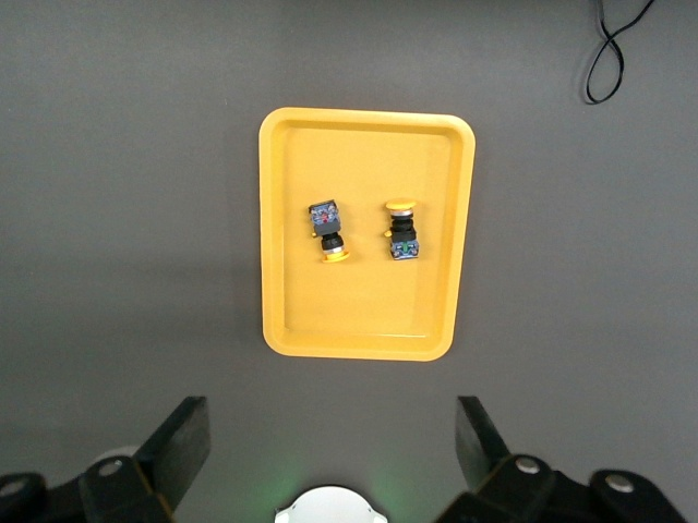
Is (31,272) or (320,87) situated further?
(31,272)

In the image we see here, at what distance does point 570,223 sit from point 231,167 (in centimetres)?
45.9

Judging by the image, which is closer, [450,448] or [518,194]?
[518,194]

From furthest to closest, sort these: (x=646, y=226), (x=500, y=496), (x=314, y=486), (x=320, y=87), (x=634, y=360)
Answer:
(x=314, y=486)
(x=634, y=360)
(x=646, y=226)
(x=320, y=87)
(x=500, y=496)

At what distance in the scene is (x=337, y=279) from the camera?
1.948ft

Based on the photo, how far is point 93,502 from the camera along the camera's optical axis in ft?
0.303

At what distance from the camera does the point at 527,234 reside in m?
0.572

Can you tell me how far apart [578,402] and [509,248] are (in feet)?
0.911

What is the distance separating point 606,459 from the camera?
67.3cm

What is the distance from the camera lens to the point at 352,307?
1.989 ft

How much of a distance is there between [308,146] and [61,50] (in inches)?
12.75

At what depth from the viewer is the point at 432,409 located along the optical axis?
0.652m

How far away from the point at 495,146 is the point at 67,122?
0.554 m

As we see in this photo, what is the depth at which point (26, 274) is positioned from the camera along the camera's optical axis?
600 millimetres

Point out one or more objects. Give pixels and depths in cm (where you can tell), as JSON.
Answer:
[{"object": "tray", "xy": [359, 118], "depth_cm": 50.9}, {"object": "black cable", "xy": [611, 49]}]

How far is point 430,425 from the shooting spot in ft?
2.166

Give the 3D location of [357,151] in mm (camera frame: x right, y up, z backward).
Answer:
(7, 143, -544)

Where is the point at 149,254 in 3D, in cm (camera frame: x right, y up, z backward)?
(-28.4, 1.2, -58.9)
